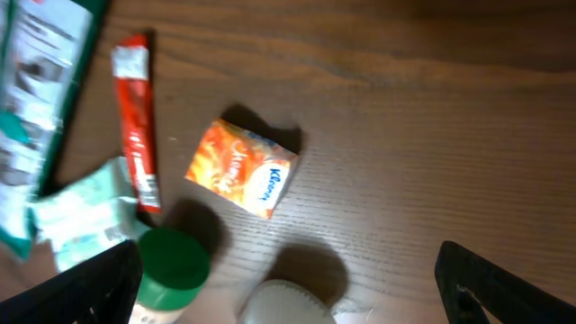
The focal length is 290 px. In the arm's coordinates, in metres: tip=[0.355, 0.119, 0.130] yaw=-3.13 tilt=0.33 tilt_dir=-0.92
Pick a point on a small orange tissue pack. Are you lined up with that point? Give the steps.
Small orange tissue pack: at (243, 166)
Spot straight below the gripper: (322, 176)
Gap right in the image ≈ -0.054 m
Gap up in the image ≈ 0.012 m
Image right, in the arm's axes = (cos(yaw), sin(yaw)) = (cos(-3.13), sin(-3.13)) = (-1.000, -0.012)
Image up, in the arm's axes = (-sin(yaw), cos(yaw)) = (0.012, -1.000)
Move = gap right × image right + gap up × image up = -0.054 × (-1.000, -0.012) + 0.012 × (0.012, -1.000) = (0.054, -0.011) m
Target = tip + move = (0.355, 0.119) + (0.054, -0.011) = (0.409, 0.108) m
Distance to move = √(0.054² + (-0.011)²) = 0.055 m
Lined up (within 0.02 m)? 0.055 ≥ 0.02, so no
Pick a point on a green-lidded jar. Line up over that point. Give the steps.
Green-lidded jar: at (173, 255)
Spot straight below the gripper: (322, 176)
Gap right in the image ≈ -0.118 m
Gap up in the image ≈ -0.066 m
Image right, in the arm's axes = (cos(yaw), sin(yaw)) = (cos(-3.13), sin(-3.13)) = (-1.000, -0.012)
Image up, in the arm's axes = (-sin(yaw), cos(yaw)) = (0.012, -1.000)
Move = gap right × image right + gap up × image up = -0.118 × (-1.000, -0.012) + (-0.066) × (0.012, -1.000) = (0.117, 0.067) m
Target = tip + move = (0.355, 0.119) + (0.117, 0.067) = (0.472, 0.186) m
Distance to move = √(0.117² + 0.067²) = 0.135 m
Lined up before moving (within 0.02 m)? 0.135 ≥ 0.02, so no
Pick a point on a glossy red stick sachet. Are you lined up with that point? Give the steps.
Glossy red stick sachet: at (130, 52)
Spot straight below the gripper: (322, 176)
Gap right in the image ≈ -0.154 m
Gap up in the image ≈ 0.098 m
Image right, in the arm's axes = (cos(yaw), sin(yaw)) = (cos(-3.13), sin(-3.13)) = (-1.000, -0.012)
Image up, in the arm's axes = (-sin(yaw), cos(yaw)) = (0.012, -1.000)
Move = gap right × image right + gap up × image up = -0.154 × (-1.000, -0.012) + 0.098 × (0.012, -1.000) = (0.155, -0.096) m
Target = tip + move = (0.355, 0.119) + (0.155, -0.096) = (0.510, 0.023) m
Distance to move = √(0.155² + (-0.096)²) = 0.182 m
Lined up (within 0.02 m)? 0.182 ≥ 0.02, so no
